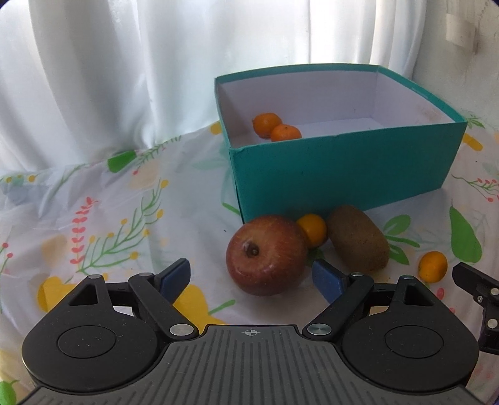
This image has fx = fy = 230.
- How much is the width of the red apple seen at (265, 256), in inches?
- 2.4 in.
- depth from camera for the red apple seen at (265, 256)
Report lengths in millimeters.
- 163 mm.
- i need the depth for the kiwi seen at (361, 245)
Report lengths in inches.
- 7.1 in.
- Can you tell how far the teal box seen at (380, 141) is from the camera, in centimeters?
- 16.7 cm.
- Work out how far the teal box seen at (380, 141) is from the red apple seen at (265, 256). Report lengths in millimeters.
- 132 mm.
